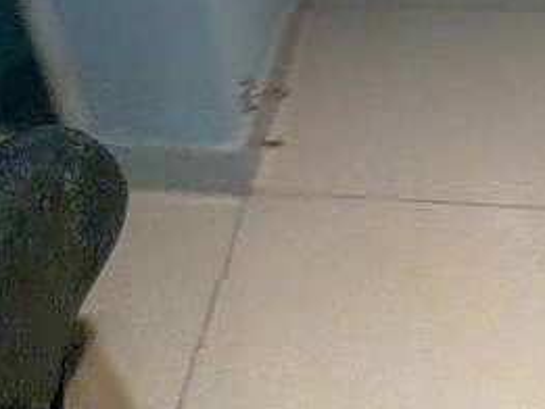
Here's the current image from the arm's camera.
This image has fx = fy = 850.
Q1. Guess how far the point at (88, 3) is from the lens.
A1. 39.6 inches

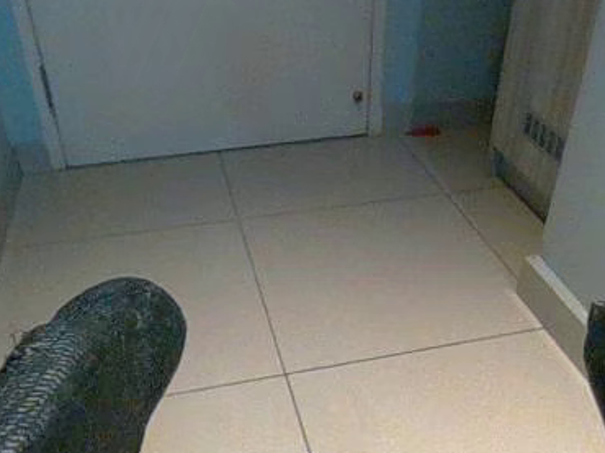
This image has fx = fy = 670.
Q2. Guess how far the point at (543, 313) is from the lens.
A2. 46.4 inches

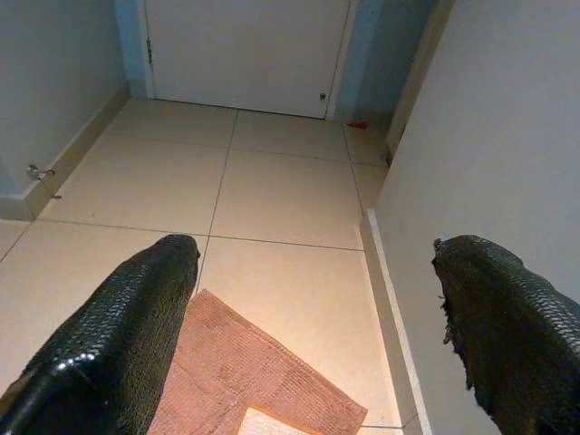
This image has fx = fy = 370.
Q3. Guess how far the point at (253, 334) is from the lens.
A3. 35.3 inches

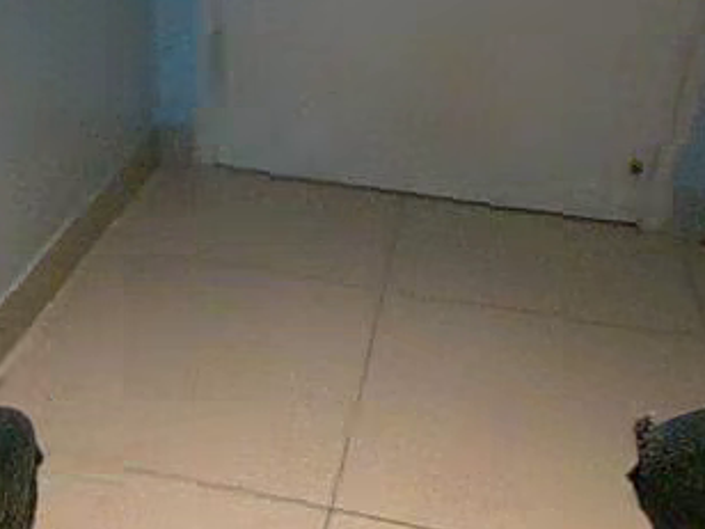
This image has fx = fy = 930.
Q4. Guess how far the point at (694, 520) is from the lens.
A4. 3.5 inches

